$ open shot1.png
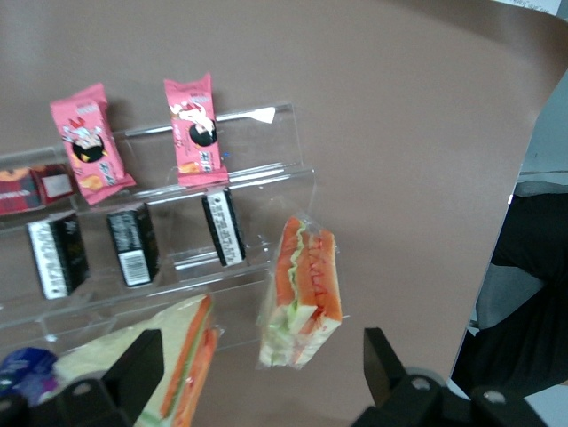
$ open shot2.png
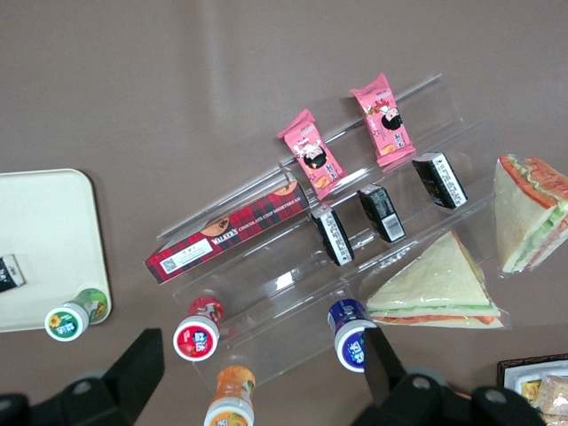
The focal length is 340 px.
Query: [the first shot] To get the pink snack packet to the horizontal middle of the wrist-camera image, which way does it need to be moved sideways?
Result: right
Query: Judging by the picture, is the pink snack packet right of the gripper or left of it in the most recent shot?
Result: right
